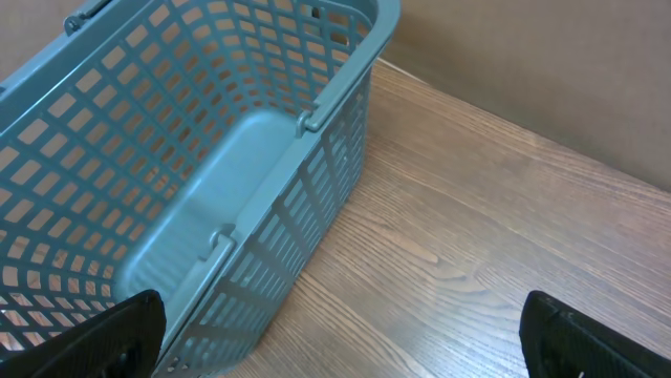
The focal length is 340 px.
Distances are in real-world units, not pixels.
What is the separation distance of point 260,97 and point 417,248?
33.9 centimetres

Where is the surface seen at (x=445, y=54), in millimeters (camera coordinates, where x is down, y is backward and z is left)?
(-225, -563, -179)

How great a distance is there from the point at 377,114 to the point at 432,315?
32.9 centimetres

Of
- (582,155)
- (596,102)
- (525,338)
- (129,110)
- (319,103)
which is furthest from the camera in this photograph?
(582,155)

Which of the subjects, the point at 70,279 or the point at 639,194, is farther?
the point at 639,194

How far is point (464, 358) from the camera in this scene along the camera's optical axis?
1.320ft

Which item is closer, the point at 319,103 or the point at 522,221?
the point at 319,103

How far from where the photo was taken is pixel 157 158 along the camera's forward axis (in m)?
0.461

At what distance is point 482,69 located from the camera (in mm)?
536

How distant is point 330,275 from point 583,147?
420mm

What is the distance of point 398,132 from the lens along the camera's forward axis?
560 mm

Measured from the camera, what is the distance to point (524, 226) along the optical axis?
0.465 metres

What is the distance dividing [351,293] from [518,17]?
0.422 metres

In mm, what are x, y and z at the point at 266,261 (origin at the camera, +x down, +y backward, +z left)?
(65, -307, 63)

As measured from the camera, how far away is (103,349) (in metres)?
0.072

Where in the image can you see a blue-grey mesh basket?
[262, 242]

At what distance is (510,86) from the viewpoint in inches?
20.61

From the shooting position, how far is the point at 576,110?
479 millimetres
